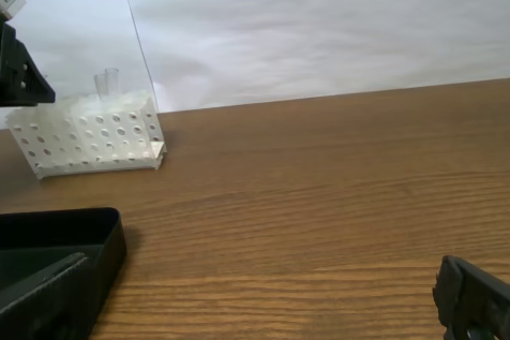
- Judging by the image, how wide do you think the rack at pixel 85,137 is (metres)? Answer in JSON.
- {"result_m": 0.100}
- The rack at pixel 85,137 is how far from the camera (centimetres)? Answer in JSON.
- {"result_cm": 45.6}
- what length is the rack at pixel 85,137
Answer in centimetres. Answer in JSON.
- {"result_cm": 18.7}
